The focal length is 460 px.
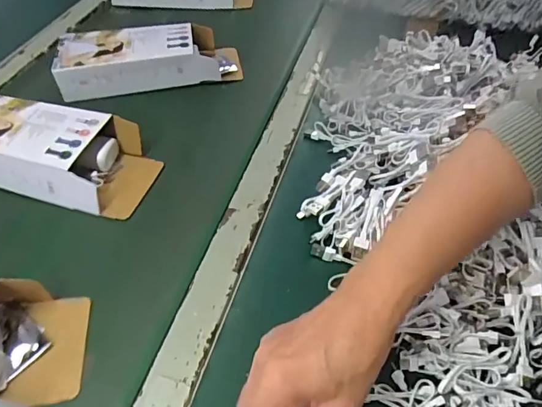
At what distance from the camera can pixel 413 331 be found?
14.52 inches

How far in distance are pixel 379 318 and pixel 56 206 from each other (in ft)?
1.238

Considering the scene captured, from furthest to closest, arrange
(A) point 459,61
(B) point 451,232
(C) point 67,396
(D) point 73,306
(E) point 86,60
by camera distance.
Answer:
(E) point 86,60 > (A) point 459,61 > (D) point 73,306 > (C) point 67,396 > (B) point 451,232

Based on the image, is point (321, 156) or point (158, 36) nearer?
point (321, 156)

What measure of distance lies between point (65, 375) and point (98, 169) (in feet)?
0.791

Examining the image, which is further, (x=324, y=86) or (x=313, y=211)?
(x=324, y=86)

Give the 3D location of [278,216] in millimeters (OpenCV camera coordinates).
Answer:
(8, 14, 480)

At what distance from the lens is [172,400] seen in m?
0.356

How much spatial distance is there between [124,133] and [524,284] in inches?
17.09

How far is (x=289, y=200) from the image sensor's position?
19.39 inches

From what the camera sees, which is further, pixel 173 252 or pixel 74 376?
pixel 173 252

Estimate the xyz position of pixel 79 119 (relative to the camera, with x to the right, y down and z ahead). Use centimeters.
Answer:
(-22.1, -9.6, 52.1)

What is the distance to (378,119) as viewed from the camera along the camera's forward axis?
53.9 cm

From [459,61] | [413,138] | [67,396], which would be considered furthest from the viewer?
[459,61]

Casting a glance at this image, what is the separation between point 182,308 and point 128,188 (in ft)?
0.581

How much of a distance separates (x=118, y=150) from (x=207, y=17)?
39.7cm

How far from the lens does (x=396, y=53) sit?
22.20 inches

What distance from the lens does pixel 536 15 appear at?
693mm

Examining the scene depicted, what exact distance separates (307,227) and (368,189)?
0.073 meters

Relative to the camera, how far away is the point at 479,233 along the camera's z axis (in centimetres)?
31.0

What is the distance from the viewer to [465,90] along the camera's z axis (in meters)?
0.558

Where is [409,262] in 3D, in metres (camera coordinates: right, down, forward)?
(0.088, 0.037, 0.294)

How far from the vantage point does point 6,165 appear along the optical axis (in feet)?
1.604
